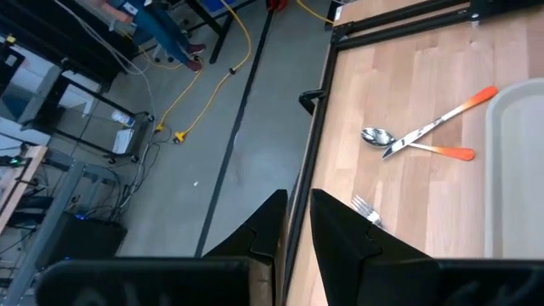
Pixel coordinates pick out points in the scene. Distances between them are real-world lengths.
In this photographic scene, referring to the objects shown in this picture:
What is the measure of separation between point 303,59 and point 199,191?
1345 mm

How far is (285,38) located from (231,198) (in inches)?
57.40

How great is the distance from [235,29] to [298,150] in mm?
1888

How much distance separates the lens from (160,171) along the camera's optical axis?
2708 mm

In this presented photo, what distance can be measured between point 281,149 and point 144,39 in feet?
9.868

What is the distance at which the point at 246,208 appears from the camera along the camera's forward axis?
1887mm

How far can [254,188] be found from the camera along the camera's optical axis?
6.307 ft

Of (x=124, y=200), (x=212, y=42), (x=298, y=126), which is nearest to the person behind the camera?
(x=298, y=126)

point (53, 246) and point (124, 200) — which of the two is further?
point (124, 200)

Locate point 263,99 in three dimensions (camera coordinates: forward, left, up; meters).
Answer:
(2.258, 0.092, 0.464)

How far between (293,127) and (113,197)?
2262 millimetres

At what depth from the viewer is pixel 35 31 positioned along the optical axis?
354.0 centimetres

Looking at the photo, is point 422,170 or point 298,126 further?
point 298,126

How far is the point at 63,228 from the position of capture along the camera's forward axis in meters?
2.280

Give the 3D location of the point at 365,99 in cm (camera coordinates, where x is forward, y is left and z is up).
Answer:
(65.3, -21.8, 13.3)

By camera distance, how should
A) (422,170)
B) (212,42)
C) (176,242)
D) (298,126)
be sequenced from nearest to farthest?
1. (422,170)
2. (298,126)
3. (176,242)
4. (212,42)

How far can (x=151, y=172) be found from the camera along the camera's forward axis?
110.09 inches

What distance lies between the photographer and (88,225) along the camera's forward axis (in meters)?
2.414

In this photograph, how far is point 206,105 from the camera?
269.8 cm

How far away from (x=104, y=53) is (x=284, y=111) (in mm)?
3516

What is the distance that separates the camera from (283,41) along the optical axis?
2416mm

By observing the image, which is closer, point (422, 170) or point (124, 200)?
point (422, 170)

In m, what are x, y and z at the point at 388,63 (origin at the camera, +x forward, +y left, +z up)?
(0.661, -0.275, 0.223)
